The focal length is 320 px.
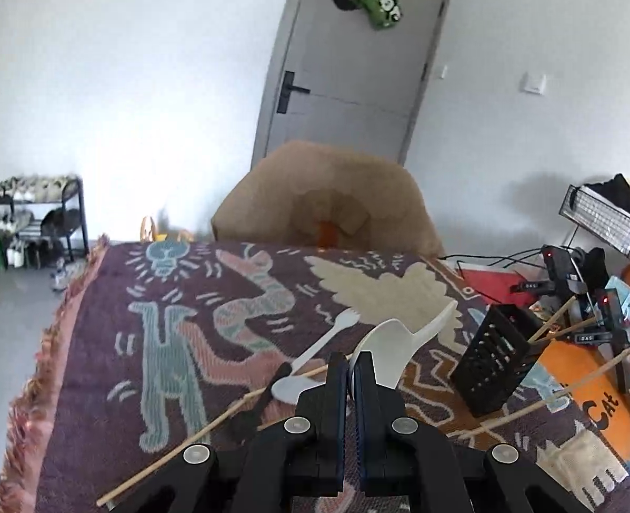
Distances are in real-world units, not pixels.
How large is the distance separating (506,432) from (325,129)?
1.653 meters

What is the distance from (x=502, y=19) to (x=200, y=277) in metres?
1.574

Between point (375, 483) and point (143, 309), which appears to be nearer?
point (375, 483)

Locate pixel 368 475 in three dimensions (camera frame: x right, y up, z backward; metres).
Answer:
(0.011, -0.052, -0.063)

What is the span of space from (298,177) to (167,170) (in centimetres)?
113.6

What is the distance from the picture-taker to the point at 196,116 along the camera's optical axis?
1488 mm

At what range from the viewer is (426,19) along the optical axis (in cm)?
140.5

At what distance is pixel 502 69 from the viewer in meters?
1.039

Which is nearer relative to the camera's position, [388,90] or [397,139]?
[388,90]

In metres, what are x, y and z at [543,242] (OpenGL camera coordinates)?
(0.758, 0.058, -0.887)

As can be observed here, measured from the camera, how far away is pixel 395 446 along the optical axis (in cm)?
7.1

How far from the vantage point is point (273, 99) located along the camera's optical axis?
152.9cm

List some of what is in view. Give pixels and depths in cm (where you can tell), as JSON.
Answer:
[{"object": "black slotted holder", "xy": [495, 366], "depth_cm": 30.6}, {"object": "wire basket", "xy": [603, 222]}, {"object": "shoe rack", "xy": [37, 222]}, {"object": "black utensil", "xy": [252, 410], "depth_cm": 29.0}, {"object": "white spoon", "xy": [401, 339], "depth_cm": 14.8}, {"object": "tan chair", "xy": [323, 200], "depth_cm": 80.6}]

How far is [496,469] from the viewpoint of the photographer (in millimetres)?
54

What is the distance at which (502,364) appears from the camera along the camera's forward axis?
29.4cm

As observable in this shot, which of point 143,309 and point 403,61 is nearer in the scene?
point 143,309

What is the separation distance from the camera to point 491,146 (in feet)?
3.737

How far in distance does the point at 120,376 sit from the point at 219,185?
154.4cm
